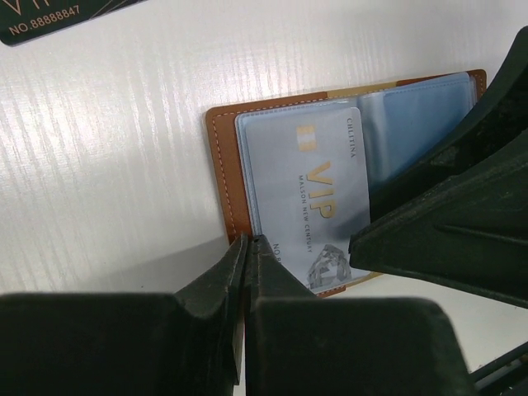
Does the left side of the frame lie nearer to the dark card at [26, 20] than the right side does?
[A] no
[B] yes
B
If the image were rotated 180 degrees in its own plane, which side of the whitish-blue credit card at [303, 153] would the dark card at [26, 20] be on, left or right?
[A] right
[B] left
A
